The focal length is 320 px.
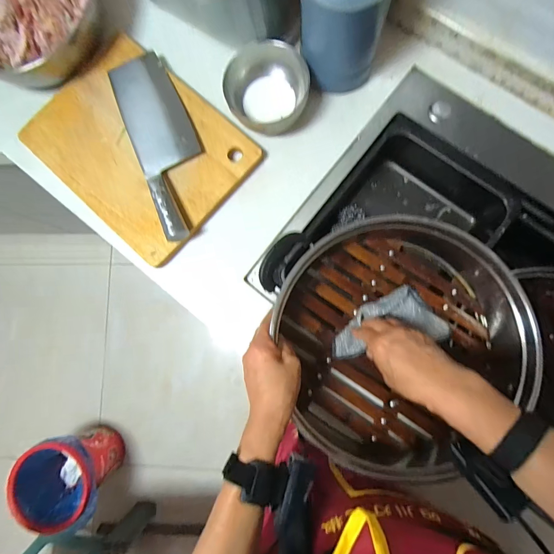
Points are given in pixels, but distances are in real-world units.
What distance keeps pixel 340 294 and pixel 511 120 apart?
39.8 centimetres

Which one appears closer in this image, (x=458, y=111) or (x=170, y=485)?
(x=458, y=111)

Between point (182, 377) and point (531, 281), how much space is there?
116.7cm

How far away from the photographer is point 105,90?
0.538m

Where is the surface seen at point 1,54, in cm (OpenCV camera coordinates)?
(-46.6, -37.6, 54.8)

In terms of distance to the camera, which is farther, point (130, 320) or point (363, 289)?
point (130, 320)

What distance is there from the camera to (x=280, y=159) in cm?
53.3

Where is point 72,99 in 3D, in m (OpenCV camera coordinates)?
(-0.339, -0.295, 0.539)

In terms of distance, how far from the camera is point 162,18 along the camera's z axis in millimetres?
544

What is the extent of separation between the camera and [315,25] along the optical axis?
436mm

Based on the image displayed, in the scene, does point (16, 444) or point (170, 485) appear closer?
point (170, 485)

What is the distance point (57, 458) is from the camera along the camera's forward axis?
108.8cm

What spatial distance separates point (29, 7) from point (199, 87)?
11.15 inches

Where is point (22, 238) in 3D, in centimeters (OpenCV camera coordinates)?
(-104.9, -16.0, 133.5)

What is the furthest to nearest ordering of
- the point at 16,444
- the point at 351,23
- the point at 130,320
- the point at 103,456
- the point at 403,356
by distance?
the point at 16,444
the point at 130,320
the point at 103,456
the point at 351,23
the point at 403,356

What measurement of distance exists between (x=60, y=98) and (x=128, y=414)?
1.146 meters

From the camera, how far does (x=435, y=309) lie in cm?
48.6

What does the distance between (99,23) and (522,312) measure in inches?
29.77

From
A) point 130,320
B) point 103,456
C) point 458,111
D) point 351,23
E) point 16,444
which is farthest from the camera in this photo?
point 16,444

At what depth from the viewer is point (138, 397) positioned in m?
1.298

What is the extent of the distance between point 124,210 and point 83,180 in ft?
0.276

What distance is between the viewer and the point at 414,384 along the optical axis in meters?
0.340

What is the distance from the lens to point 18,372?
58.15 inches
